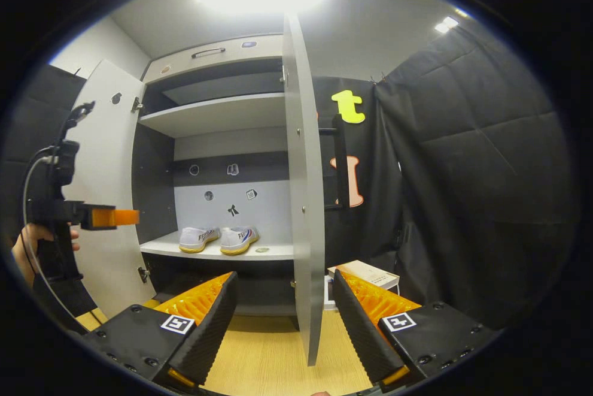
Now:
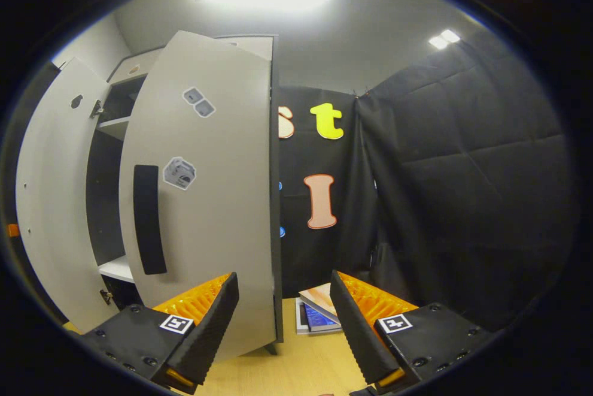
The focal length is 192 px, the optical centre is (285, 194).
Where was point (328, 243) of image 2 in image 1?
[356, 222]
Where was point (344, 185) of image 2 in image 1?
[370, 165]
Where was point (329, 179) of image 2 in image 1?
[354, 160]
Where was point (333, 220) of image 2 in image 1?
[359, 199]
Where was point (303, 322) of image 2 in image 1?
[330, 297]
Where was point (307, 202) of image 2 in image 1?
[334, 182]
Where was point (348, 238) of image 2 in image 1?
[375, 217]
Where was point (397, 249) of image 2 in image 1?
[422, 227]
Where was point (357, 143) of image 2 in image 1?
[379, 126]
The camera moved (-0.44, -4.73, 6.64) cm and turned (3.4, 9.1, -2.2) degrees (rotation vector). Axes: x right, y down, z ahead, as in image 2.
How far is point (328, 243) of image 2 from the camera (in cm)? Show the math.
In image 1: (356, 222)
Lens distortion: too large to triangulate
Depth by eye: about 98.8 cm
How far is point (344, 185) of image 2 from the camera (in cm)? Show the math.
In image 1: (370, 165)
Lens distortion: too large to triangulate
Depth by eye: about 104.2 cm
